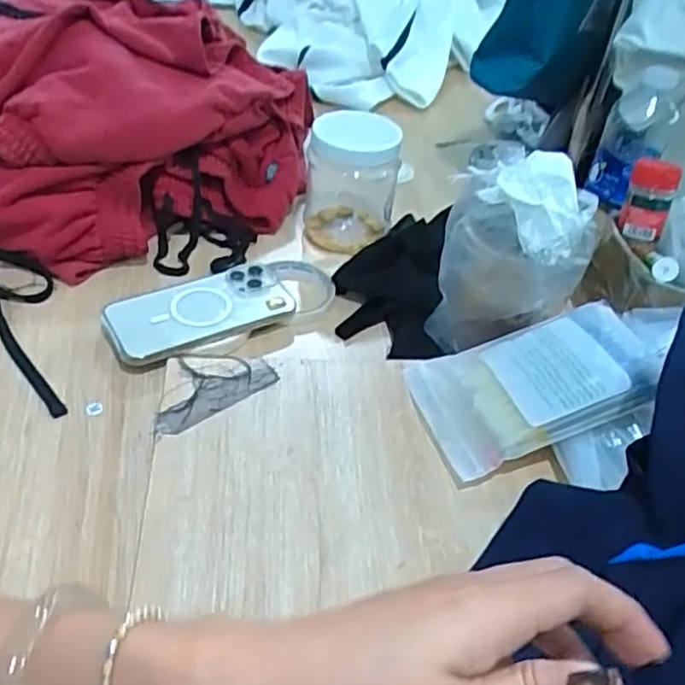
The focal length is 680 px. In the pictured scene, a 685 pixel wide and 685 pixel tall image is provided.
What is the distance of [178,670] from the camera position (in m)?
0.22

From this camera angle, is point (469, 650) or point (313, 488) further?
point (313, 488)

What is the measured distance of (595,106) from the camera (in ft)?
2.60

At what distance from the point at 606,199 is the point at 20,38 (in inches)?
24.46

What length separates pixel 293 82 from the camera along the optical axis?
0.76 metres

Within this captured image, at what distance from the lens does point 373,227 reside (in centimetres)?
75.1

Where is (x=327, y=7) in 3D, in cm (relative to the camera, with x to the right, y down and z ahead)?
(-2.5, -55.3, 111.6)

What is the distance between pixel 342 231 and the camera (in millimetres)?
759

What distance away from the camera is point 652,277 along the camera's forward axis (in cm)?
57.9

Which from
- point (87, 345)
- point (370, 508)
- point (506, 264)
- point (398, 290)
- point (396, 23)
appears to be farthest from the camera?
point (396, 23)

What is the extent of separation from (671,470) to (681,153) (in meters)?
0.50

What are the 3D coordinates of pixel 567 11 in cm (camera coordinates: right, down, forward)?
(23.7, -34.8, 71.3)

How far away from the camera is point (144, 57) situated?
683mm

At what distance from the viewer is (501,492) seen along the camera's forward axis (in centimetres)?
47.6

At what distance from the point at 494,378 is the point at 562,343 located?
60 mm

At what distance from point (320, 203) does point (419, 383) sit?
34.8 cm

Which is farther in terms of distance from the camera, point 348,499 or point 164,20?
point 164,20

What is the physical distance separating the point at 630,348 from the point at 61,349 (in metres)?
0.47

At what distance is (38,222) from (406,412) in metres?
0.38

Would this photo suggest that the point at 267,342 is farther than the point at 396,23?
No

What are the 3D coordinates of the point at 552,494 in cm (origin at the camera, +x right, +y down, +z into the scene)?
(12.8, 9.2, 41.3)

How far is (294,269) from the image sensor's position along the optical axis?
27.06 inches

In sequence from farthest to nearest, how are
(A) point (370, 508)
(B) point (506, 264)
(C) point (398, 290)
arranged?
(C) point (398, 290) > (B) point (506, 264) > (A) point (370, 508)
